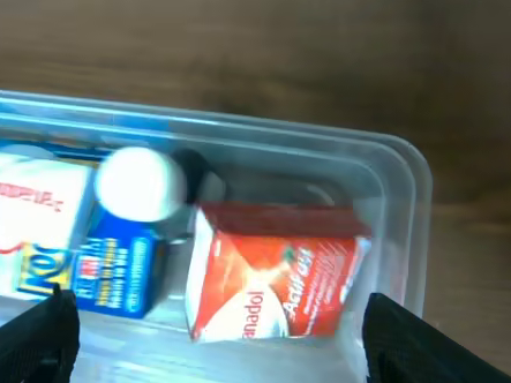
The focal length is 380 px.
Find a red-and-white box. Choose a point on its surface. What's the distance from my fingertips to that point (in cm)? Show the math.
Where the fingertips would meet: at (219, 322), depth ≈ 9.5 cm
Red-and-white box: at (276, 268), depth ≈ 18.5 cm
Forward = object depth - fingertip depth = 18.5 - 9.5 = 9.0 cm
Right of the fingertips ≈ 2.8 cm
Down from the fingertips ≈ 0.6 cm
Straight-line distance = sqrt(forward^2 + right^2 + down^2) = sqrt(9.0^2 + 2.8^2 + 0.6^2) = 9.4 cm
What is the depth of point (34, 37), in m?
0.296
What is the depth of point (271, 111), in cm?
26.3
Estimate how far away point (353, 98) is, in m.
0.256
